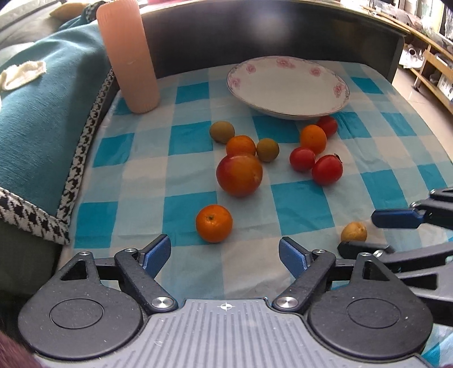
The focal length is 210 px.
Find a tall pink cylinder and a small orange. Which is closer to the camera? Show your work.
Tall pink cylinder: at (129, 57), depth ≈ 22.0 cm
Small orange: at (214, 224), depth ≈ 17.5 cm
Depths: 17.5 < 22.0
Closer to the camera: small orange
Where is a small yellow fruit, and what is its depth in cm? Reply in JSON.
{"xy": [354, 231], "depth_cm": 16.2}
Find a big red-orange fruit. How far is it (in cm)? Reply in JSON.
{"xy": [239, 175], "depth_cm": 18.9}
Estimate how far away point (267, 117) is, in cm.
27.6
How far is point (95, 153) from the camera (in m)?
0.26
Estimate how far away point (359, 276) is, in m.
0.07
